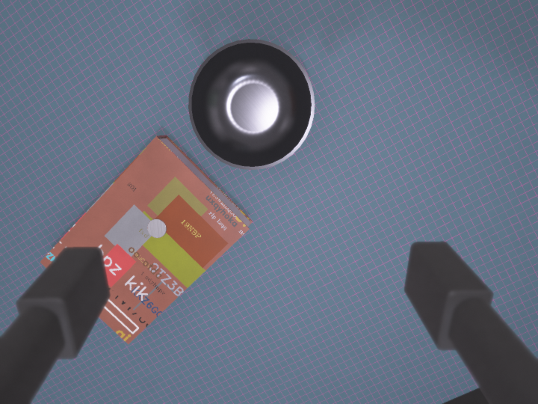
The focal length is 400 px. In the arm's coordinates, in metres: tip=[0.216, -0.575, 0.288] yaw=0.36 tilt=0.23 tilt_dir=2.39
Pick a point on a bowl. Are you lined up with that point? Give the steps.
Bowl: pixel (251, 104)
Where the gripper would land: (288, 163)
Offset right in the image ≈ -0.037 m
Offset up in the image ≈ 0.060 m
Image right, in the arm's axes = (cos(yaw), sin(yaw)) = (cos(0.36), sin(0.36)) = (0.936, 0.352)
Image up, in the arm's axes = (-sin(yaw), cos(yaw)) = (-0.352, 0.936)
Move = offset right × image right + offset up × image up = -0.037 × (0.936, 0.352) + 0.060 × (-0.352, 0.936) = (-0.056, 0.043) m
Target = tip + move = (0.216, -0.575) + (-0.056, 0.043) = (0.160, -0.532) m
Distance to move = √((-0.056)² + 0.043²) = 0.071 m
Lined up (within 0.02 m)? 0.071 ≥ 0.02, so no
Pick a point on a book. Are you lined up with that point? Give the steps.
Book: pixel (143, 256)
Where the gripper would land: (288, 163)
Offset right in the image ≈ -0.150 m
Offset up in the image ≈ -0.094 m
Image right, in the arm's axes = (cos(yaw), sin(yaw)) = (cos(0.36), sin(0.36)) = (0.936, 0.352)
Image up, in the arm's axes = (-sin(yaw), cos(yaw)) = (-0.352, 0.936)
Move = offset right × image right + offset up × image up = -0.150 × (0.936, 0.352) + (-0.094) × (-0.352, 0.936) = (-0.107, -0.141) m
Target = tip + move = (0.216, -0.575) + (-0.107, -0.141) = (0.109, -0.716) m
Distance to move = √((-0.107)² + (-0.141)²) = 0.177 m
Lined up (within 0.02 m)? 0.177 ≥ 0.02, so no
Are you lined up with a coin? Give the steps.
Coin: pixel (157, 228)
Where the gripper would land: (288, 163)
Offset right in the image ≈ -0.133 m
Offset up in the image ≈ -0.063 m
Image right, in the arm's axes = (cos(yaw), sin(yaw)) = (cos(0.36), sin(0.36)) = (0.936, 0.352)
Image up, in the arm's axes = (-sin(yaw), cos(yaw)) = (-0.352, 0.936)
Move = offset right × image right + offset up × image up = -0.133 × (0.936, 0.352) + (-0.063) × (-0.352, 0.936) = (-0.102, -0.106) m
Target = tip + move = (0.216, -0.575) + (-0.102, -0.106) = (0.114, -0.681) m
Distance to move = √((-0.102)² + (-0.106)²) = 0.147 m
Lined up (within 0.02 m)? 0.147 ≥ 0.02, so no
